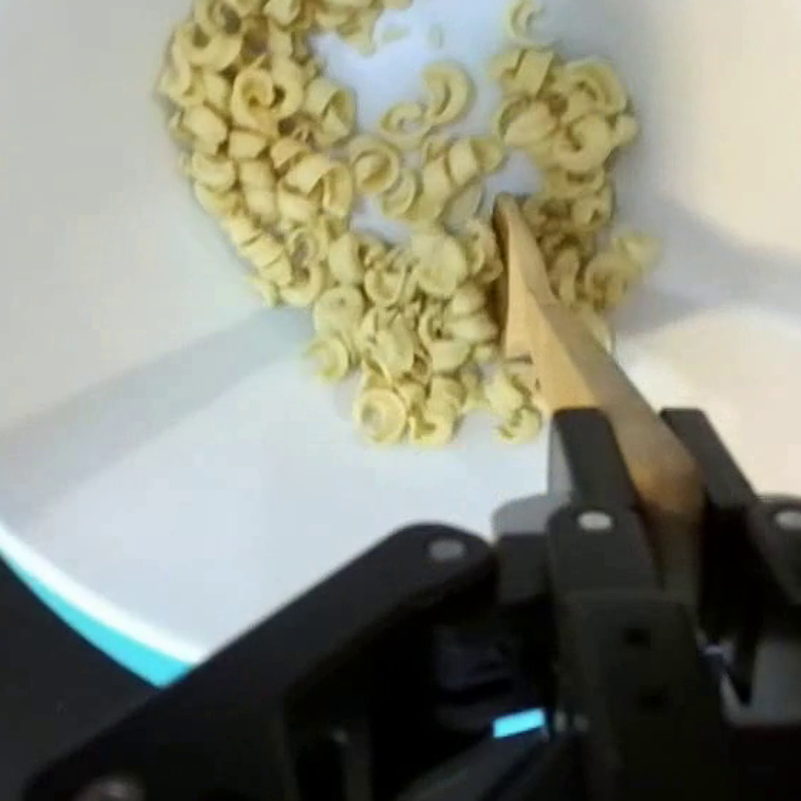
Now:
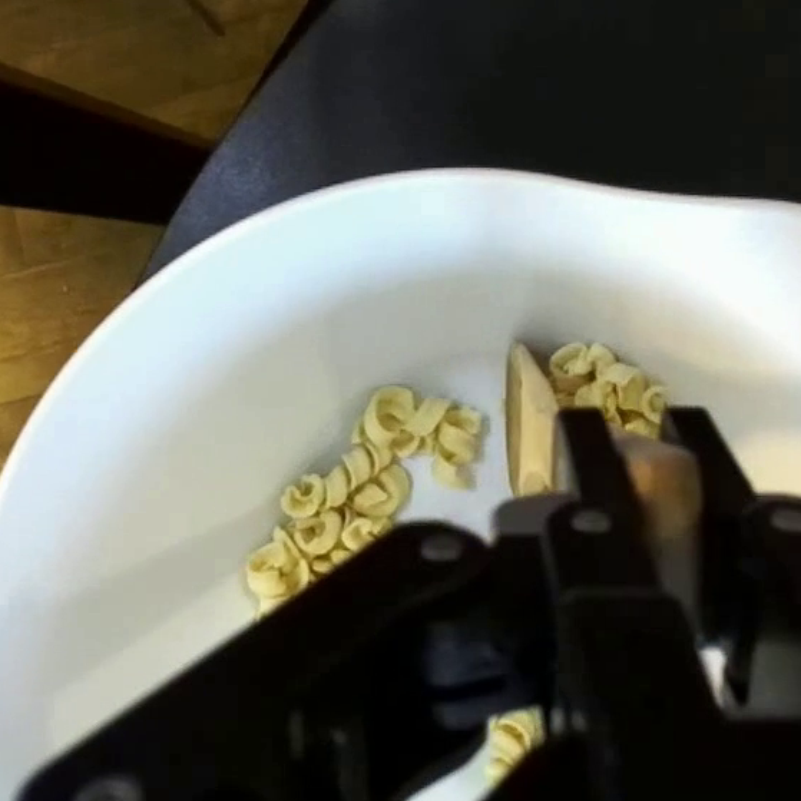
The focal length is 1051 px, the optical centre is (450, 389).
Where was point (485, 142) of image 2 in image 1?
out of view
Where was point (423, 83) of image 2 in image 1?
out of view
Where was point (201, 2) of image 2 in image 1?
out of view
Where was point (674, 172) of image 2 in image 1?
out of view
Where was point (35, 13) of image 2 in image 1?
out of view
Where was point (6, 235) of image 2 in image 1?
out of view
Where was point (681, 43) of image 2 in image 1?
out of view
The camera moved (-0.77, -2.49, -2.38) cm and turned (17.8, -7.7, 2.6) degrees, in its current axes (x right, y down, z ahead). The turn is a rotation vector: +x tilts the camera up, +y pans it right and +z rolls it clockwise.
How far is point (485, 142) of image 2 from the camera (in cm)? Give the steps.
In image 1: out of view, so can't triangulate
Depth ~ 44.4 cm
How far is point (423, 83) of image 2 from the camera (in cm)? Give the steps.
In image 1: out of view, so can't triangulate
Depth ~ 44.6 cm
